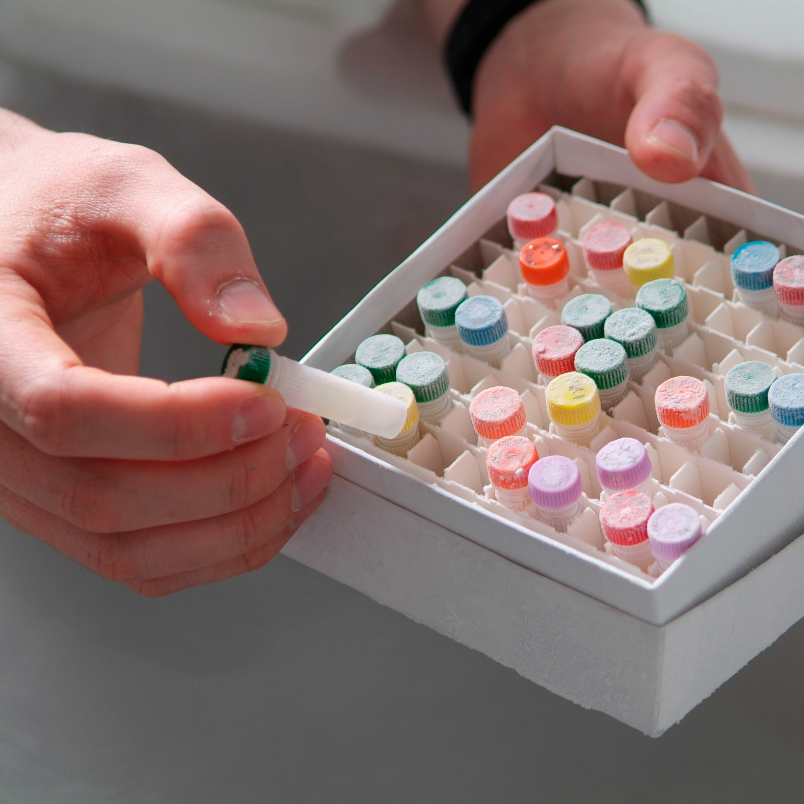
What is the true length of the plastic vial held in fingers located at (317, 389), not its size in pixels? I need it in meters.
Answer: 0.046
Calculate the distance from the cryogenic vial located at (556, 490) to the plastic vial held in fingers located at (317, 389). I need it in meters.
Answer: 0.062
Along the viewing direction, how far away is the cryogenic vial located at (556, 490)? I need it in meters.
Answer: 0.369
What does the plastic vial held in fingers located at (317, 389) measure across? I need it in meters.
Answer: 0.010
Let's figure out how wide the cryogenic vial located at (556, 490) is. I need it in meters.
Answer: 0.013
